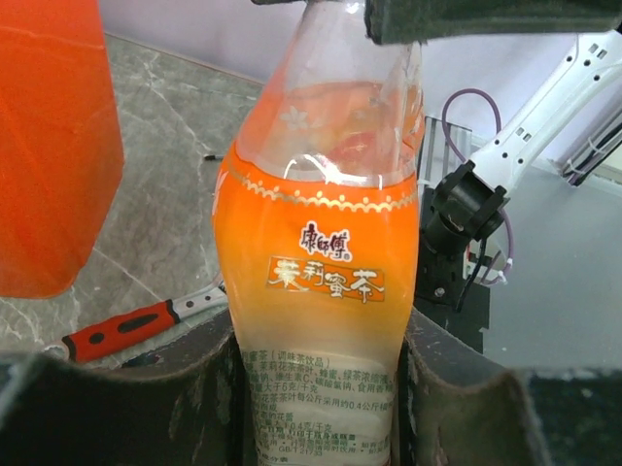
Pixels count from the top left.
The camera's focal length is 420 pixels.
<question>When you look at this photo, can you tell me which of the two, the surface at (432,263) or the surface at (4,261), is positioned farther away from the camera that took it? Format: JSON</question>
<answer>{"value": "surface at (432,263)"}</answer>
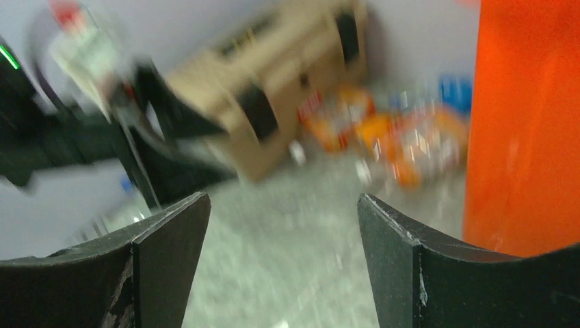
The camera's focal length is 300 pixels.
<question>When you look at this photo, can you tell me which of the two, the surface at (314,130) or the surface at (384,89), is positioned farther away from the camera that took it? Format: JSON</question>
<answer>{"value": "surface at (384,89)"}</answer>
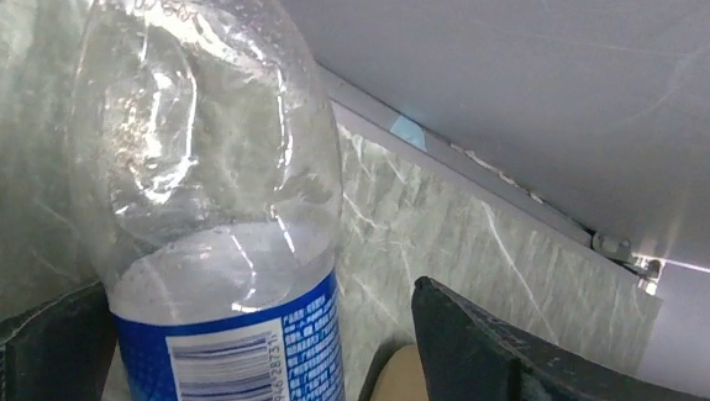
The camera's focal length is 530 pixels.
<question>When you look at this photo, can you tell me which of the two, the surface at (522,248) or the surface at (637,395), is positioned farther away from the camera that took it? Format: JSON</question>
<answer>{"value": "surface at (522,248)"}</answer>
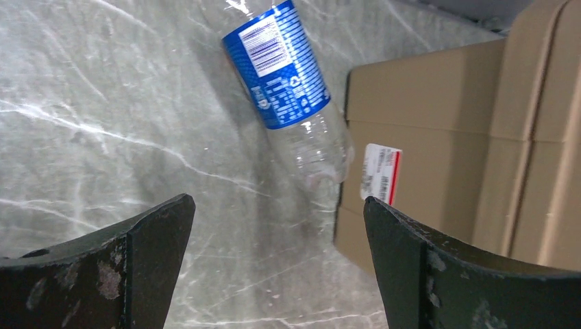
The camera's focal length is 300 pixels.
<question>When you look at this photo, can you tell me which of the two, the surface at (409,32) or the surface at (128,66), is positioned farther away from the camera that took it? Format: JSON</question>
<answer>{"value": "surface at (409,32)"}</answer>
